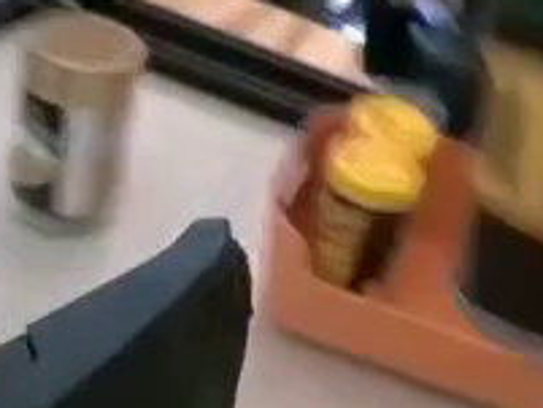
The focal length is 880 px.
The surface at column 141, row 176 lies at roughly 59 centimetres from the camera.
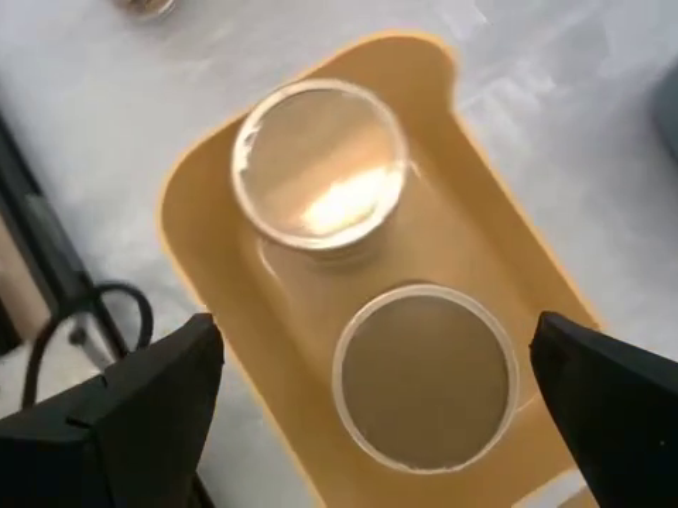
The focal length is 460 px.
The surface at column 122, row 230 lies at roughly 26 centimetres from the camera.
